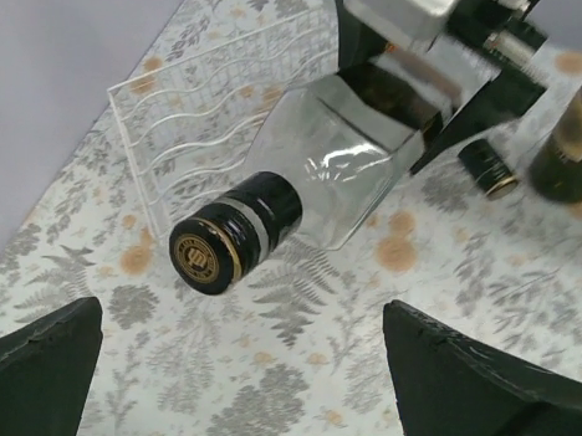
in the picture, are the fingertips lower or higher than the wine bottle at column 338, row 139 lower
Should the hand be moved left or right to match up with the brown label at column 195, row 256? left
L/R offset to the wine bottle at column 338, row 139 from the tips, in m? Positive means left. -0.040
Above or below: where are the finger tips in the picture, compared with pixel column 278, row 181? below
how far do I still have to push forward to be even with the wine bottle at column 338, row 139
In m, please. 0.085
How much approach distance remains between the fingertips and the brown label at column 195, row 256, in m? 0.022
